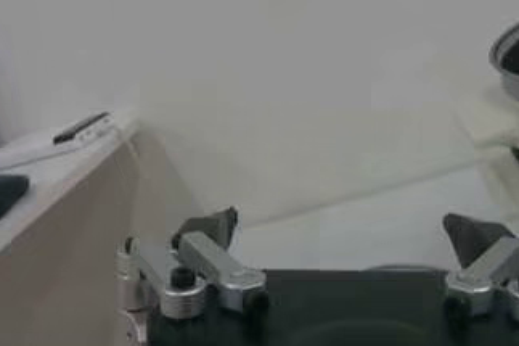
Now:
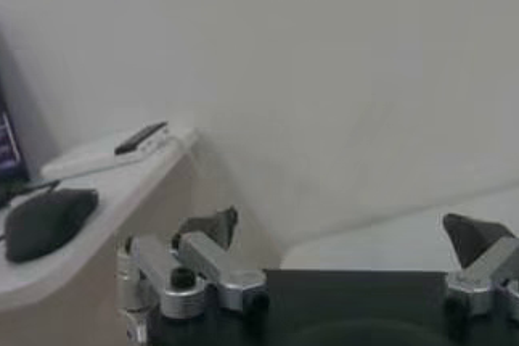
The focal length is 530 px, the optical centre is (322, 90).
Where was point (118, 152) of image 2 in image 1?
[56, 141]
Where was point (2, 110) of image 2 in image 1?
out of view
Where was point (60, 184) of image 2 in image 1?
out of view
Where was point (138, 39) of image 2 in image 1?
[79, 32]
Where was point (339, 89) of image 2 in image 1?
[274, 81]
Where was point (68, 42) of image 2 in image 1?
[9, 35]
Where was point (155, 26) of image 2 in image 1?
[95, 19]
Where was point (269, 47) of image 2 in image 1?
[205, 40]
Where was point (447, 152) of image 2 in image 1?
[377, 141]
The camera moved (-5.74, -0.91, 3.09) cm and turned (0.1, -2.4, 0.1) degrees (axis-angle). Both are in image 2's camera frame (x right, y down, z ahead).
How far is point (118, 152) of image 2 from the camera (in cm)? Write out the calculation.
In image 1: (56, 141)
Lens distortion: small
Corrected for the turn = (56, 141) rotated by (-0.1, 2.4, -0.1) degrees = (83, 141)
Shift in x = 83 - 118 = -35 px
Pixels from centre = 83 - 322 = -239 px
Depth = (focal length * move right - pixels from centre * move ahead) / shift = (530 * (-5.74) - (-239) * 3.09) / (-35) = (-3042.2 - (-738.51)) / (-35) = -2303.69 / (-35) = 65.8 cm
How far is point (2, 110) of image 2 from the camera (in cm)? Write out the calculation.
In image 1: out of view, so can't triangulate
Depth by eye ≈ 72.4 cm
